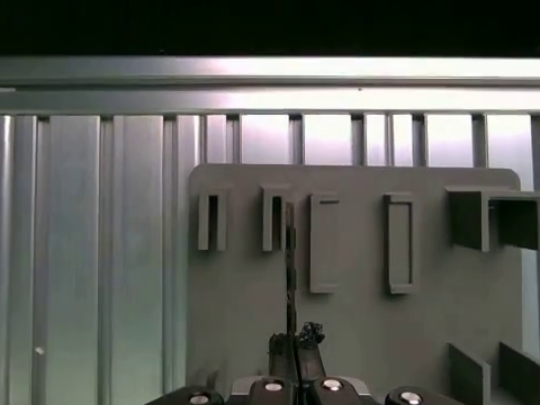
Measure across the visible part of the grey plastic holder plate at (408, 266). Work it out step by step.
Actual size: about 20.6 cm
Opposite edges: (187, 293), (519, 298)
Apparent size = sqrt((519 - 187)^2 + (298 - 293)^2) = 332 px
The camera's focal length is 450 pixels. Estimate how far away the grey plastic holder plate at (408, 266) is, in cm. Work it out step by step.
Depth = focal length * actual size / apparent size = 450 * 20.6 / 332 = 27.9 cm
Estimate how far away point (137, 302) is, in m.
0.27
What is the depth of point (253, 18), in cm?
100.7
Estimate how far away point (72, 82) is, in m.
0.28
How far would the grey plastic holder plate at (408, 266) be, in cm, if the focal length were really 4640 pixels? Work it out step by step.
Depth = focal length * actual size / apparent size = 4640 * 20.6 / 332 = 287.9 cm
